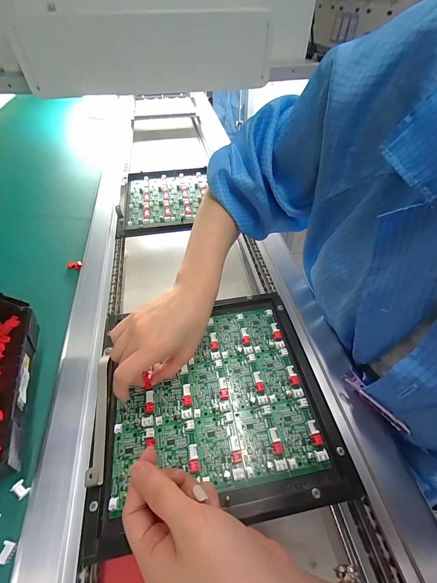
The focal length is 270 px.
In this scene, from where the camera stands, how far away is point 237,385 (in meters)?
0.302

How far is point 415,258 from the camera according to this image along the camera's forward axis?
0.608ft

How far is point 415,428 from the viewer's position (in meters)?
0.217

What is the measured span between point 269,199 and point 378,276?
0.160 metres

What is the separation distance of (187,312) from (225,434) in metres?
0.129

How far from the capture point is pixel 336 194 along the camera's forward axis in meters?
0.263

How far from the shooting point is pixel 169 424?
0.901ft

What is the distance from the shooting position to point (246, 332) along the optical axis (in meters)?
0.344

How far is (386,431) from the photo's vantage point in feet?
0.885

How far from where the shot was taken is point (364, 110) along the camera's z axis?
20.8cm

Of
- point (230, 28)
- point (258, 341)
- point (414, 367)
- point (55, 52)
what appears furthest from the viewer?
point (230, 28)

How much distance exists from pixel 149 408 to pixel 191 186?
1.554ft

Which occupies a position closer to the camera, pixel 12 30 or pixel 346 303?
pixel 346 303

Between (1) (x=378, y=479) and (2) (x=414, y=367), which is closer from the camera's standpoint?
(2) (x=414, y=367)

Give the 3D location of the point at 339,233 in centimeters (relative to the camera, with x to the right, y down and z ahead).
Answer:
(11.6, -5.5, 25.7)

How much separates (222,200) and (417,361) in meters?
0.252

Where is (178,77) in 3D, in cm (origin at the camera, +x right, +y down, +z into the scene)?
(-9.3, -50.0, 62.7)

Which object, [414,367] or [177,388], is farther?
[177,388]

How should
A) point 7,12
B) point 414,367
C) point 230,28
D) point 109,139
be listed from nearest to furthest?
point 414,367, point 7,12, point 230,28, point 109,139

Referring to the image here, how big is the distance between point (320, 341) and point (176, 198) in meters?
0.400

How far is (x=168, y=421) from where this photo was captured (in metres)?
0.276

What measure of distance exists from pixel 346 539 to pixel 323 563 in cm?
3.8

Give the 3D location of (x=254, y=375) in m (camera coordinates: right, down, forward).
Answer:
(0.041, 0.097, 0.308)
